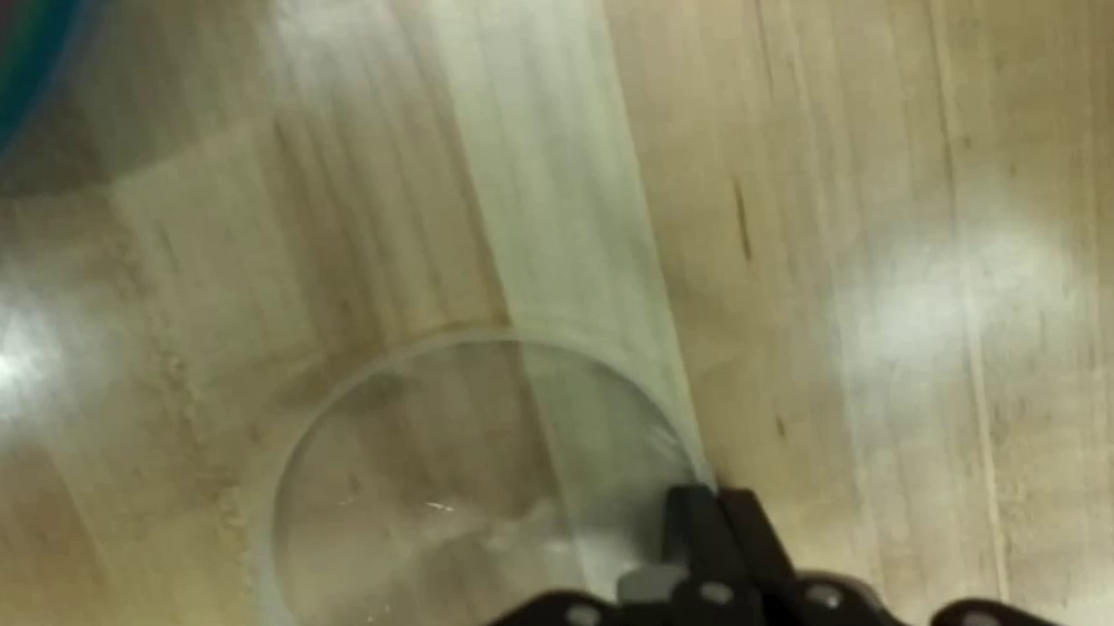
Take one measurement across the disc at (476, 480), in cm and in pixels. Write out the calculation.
Real size ≈ 7.8 cm
Edges: (262, 575), (653, 403)
Size in pixels = √((653 − 262)² + (575 − 403)²) = 427 px
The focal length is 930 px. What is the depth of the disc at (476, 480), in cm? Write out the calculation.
Distance = focal length × real size ÷ size in pixels = 930 × 7.8 ÷ 427 = 17.0 cm
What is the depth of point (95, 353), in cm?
15.4
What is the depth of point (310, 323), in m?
0.156
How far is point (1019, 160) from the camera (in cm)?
15.9
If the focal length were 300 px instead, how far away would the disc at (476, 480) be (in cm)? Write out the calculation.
Distance = focal length × real size ÷ size in pixels = 300 × 7.8 ÷ 427 = 5.5 cm
